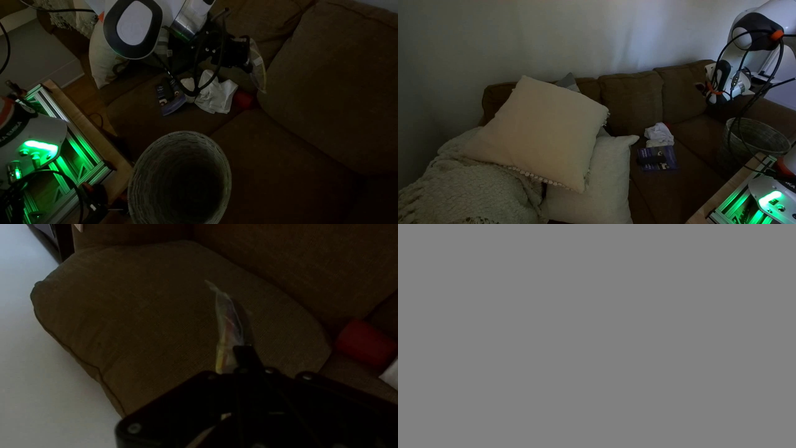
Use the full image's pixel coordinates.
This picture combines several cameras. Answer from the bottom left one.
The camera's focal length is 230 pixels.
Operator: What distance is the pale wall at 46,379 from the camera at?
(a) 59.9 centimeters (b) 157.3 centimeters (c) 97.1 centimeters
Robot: (a) 59.9 centimeters
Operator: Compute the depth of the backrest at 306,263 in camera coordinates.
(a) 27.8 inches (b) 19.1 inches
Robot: (b) 19.1 inches
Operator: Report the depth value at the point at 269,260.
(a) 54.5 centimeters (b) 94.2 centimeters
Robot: (a) 54.5 centimeters
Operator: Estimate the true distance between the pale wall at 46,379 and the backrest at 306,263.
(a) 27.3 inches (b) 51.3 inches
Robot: (a) 27.3 inches
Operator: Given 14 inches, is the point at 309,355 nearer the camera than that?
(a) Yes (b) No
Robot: (b) No
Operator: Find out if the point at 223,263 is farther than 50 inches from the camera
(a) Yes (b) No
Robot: (b) No
